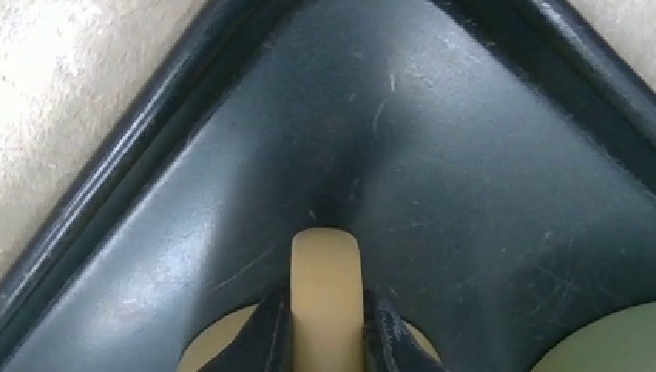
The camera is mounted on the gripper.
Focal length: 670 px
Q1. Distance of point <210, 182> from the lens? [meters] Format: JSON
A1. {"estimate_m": 0.155}

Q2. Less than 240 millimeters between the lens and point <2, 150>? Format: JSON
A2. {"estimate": true}

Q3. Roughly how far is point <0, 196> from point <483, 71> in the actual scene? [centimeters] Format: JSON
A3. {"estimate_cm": 11.3}

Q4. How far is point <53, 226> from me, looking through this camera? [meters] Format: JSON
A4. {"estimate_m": 0.132}

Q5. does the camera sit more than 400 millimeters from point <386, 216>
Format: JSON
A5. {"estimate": false}

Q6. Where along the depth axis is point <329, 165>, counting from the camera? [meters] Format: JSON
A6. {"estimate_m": 0.153}

